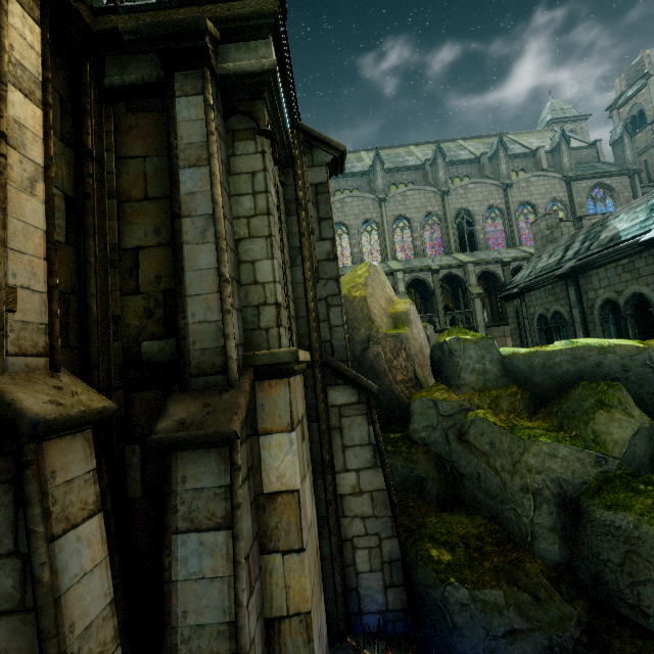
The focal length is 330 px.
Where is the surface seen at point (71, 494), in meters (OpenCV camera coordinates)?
(-2.00, 1.30, 2.55)

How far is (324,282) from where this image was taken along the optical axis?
5.57m

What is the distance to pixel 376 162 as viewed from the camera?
32.1m

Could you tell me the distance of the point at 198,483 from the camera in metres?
3.00

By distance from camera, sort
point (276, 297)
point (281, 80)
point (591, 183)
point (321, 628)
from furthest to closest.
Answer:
point (591, 183) > point (281, 80) > point (321, 628) > point (276, 297)

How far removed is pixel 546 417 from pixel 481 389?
1.12 m

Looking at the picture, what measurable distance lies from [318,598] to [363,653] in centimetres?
140

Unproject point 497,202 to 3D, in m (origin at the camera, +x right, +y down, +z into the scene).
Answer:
(16.40, -11.97, 31.52)

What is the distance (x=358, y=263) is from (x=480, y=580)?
2860 centimetres

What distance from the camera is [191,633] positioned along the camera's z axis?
2750 millimetres

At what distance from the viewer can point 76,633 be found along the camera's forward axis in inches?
92.5

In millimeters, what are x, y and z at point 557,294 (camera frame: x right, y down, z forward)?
(10064, -1406, 14281)

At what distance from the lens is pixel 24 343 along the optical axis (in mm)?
2668

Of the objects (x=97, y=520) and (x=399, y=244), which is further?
(x=399, y=244)

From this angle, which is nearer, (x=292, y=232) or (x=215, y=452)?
(x=215, y=452)

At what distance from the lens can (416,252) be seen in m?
31.2

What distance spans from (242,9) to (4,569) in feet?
18.8

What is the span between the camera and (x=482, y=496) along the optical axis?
548 centimetres

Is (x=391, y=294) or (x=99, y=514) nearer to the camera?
(x=99, y=514)

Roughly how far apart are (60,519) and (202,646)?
1.58m

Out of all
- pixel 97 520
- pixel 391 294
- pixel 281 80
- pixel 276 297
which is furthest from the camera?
pixel 391 294

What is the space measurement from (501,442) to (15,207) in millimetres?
6649

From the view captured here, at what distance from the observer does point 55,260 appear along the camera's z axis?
3027 mm
